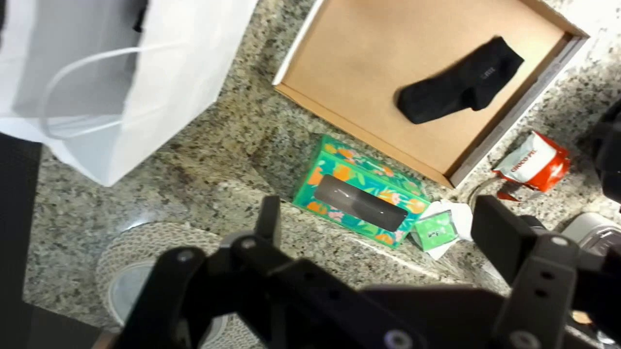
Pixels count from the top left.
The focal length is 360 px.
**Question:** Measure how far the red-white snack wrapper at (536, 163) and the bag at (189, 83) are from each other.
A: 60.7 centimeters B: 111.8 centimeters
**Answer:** A

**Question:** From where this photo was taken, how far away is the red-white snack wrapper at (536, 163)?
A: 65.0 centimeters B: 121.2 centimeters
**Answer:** A

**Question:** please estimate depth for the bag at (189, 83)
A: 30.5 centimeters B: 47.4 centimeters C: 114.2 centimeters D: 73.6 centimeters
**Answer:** B

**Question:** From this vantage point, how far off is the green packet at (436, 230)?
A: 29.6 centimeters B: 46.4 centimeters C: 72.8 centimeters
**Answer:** C

